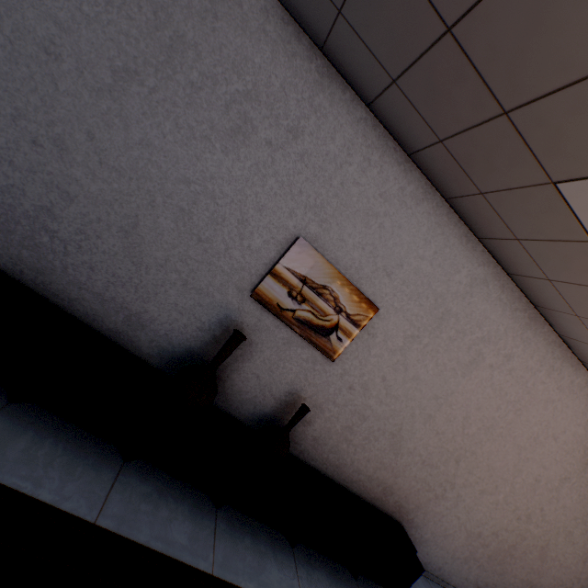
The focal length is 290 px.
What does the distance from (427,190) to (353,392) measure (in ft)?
6.28

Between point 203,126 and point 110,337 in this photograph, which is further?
point 110,337

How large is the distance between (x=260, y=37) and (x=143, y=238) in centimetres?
162

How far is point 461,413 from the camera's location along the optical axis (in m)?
3.07

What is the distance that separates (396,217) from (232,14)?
6.06 ft

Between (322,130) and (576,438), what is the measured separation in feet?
14.8

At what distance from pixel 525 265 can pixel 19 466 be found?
3.68m

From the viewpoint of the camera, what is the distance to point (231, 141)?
2129 mm

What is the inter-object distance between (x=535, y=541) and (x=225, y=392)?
449cm

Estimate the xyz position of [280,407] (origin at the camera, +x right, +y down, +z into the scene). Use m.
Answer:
(-0.12, 1.02, 2.65)

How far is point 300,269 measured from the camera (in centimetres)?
240

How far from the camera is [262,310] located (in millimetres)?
2432

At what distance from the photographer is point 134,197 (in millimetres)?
2082

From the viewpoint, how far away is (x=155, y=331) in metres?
2.30

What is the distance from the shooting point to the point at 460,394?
3018 millimetres

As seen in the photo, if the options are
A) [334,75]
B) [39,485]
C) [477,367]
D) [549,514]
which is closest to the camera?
[39,485]

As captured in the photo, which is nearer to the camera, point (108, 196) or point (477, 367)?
point (108, 196)

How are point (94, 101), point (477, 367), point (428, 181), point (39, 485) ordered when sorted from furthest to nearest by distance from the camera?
point (477, 367) > point (428, 181) > point (94, 101) > point (39, 485)

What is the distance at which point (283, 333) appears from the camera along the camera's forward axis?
2508mm

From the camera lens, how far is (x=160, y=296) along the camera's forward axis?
225cm

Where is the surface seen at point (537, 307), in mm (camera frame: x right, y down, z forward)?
(2421, 132, 2918)

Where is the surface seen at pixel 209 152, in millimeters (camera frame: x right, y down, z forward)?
(-605, -1016, 2117)

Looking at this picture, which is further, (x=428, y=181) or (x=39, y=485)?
(x=428, y=181)
